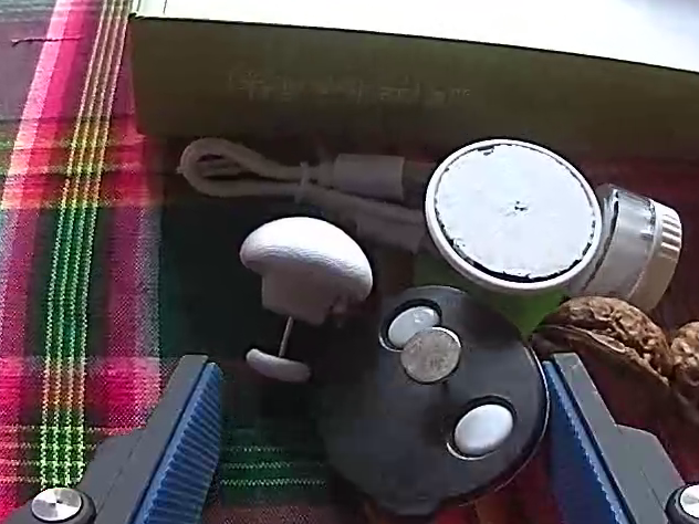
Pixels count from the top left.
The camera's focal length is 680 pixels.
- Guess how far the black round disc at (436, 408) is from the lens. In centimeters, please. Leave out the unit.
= 11
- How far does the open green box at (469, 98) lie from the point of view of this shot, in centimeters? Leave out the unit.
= 16
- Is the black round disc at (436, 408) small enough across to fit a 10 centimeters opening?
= Yes
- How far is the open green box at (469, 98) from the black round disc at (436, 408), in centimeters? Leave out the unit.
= 8
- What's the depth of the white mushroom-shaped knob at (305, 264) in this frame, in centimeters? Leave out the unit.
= 12
